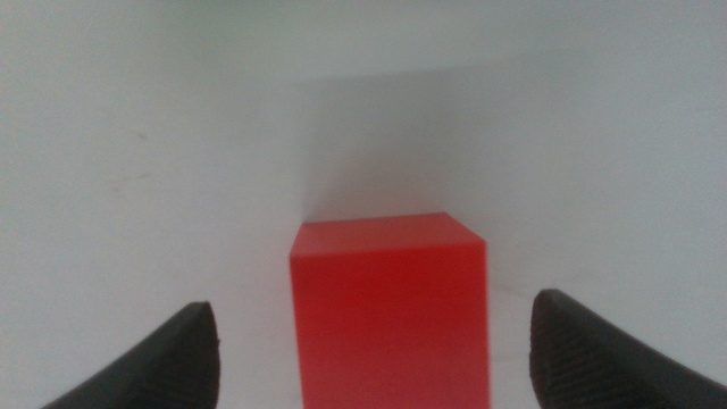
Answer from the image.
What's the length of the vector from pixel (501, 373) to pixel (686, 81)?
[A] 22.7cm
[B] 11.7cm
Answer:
B
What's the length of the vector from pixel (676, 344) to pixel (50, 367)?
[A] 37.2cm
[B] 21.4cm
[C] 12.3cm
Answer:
B
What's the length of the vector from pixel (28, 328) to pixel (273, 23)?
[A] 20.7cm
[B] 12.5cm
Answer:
B
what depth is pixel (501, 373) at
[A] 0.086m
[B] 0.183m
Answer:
B
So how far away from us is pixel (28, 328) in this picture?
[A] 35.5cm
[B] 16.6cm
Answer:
B
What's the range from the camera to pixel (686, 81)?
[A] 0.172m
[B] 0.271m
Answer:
A
